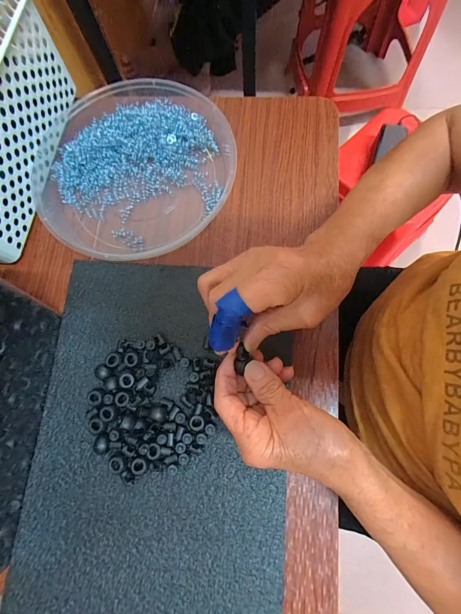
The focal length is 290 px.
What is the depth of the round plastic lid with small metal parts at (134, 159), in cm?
34.4
